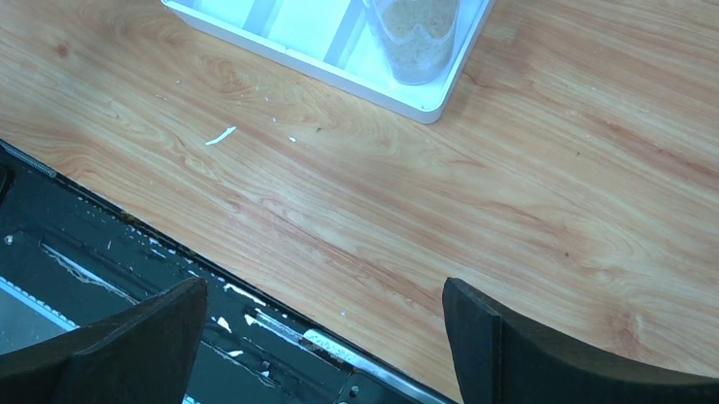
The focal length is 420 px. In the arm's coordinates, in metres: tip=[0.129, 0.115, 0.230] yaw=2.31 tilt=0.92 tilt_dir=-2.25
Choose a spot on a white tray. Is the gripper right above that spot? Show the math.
White tray: pixel (311, 34)
Spot straight below the gripper: (382, 263)
Error right in the picture ~ -0.063 m
Error up in the picture ~ 0.206 m
Picture right, in the arm's axes = (cos(yaw), sin(yaw)) = (cos(2.31), sin(2.31)) = (-0.674, 0.739)
Picture up, in the arm's axes = (-sin(yaw), cos(yaw)) = (-0.739, -0.674)
Move = error right * picture right + error up * picture up = -0.063 * (-0.674, 0.739) + 0.206 * (-0.739, -0.674) = (-0.110, -0.185) m
Target = tip + move = (0.129, 0.115) + (-0.110, -0.185) = (0.019, -0.070) m
Distance to move = sqrt((-0.110)**2 + (-0.185)**2) = 0.215 m
Lined up (within 0.02 m)? 0.215 >= 0.02, so no
